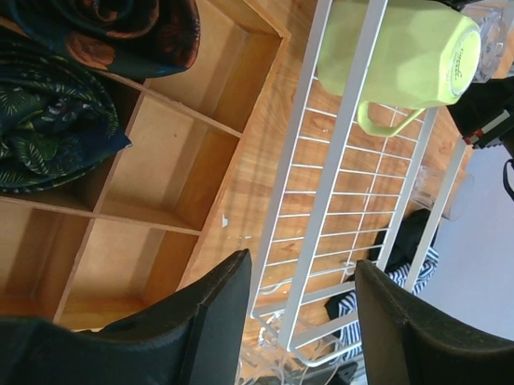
The wooden compartment tray seen at <178, 158> is positioned to the gripper's left.
Only counting the approach direction, the yellow-green mug seen at <400, 51> is forward of the fingertip plane by 6.8in.
Relative to my fingers, the yellow-green mug seen at <400, 51> is on my right.
Ignoring sideways offset, the wooden compartment tray seen at <178, 158> is ahead of the fingertips along the gripper's axis by 5.7in.
